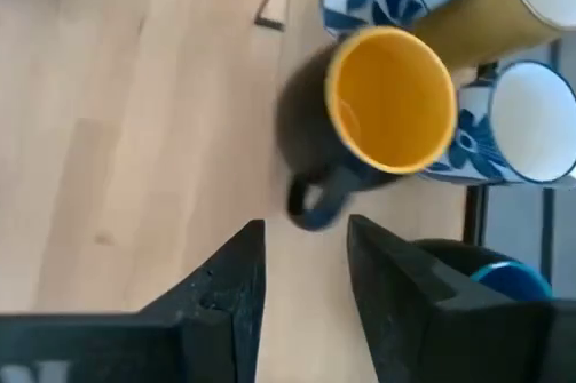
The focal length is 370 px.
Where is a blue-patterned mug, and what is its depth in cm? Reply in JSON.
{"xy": [518, 138], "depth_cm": 23.7}
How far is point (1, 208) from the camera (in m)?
0.372
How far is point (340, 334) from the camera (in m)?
0.462
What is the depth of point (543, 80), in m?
0.248
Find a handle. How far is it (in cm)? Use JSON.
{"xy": [312, 218], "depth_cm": 24.5}
